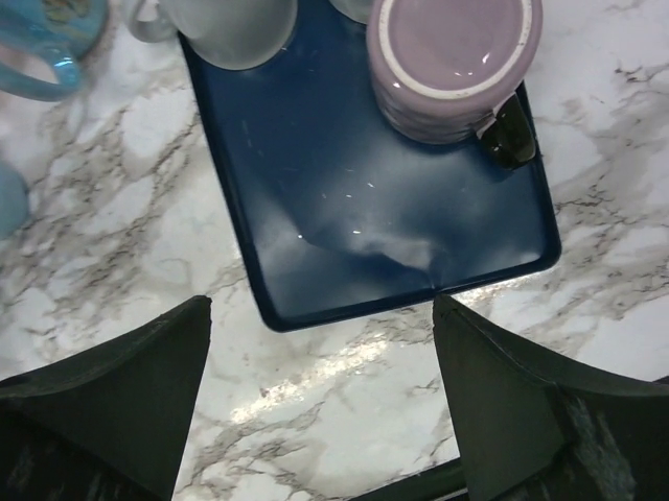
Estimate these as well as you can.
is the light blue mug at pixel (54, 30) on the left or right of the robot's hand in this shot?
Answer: Left.
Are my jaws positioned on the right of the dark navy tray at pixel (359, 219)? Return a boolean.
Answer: False
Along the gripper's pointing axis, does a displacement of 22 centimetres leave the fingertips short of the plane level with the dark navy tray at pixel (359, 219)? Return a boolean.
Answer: False
